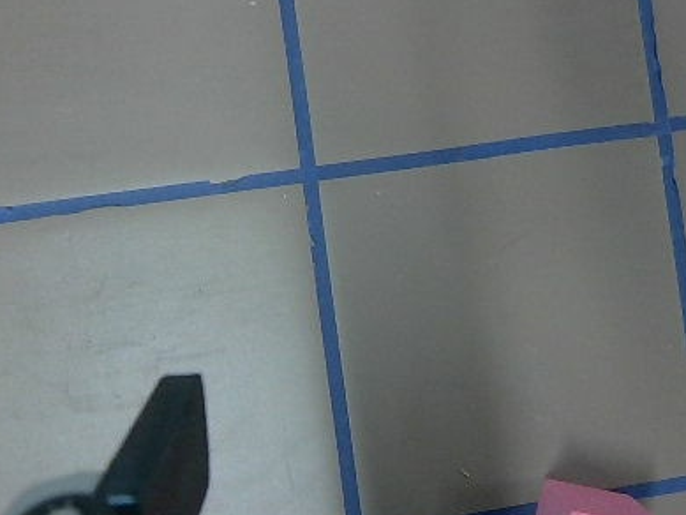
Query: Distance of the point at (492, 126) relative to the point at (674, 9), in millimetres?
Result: About 148 mm.
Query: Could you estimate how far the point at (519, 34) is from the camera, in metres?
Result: About 0.530 m.
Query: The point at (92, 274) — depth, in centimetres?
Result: About 53.1 cm.
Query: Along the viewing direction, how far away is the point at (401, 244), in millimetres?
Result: About 535 mm.
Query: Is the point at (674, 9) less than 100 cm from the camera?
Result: Yep.
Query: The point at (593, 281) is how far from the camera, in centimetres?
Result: About 53.8 cm.
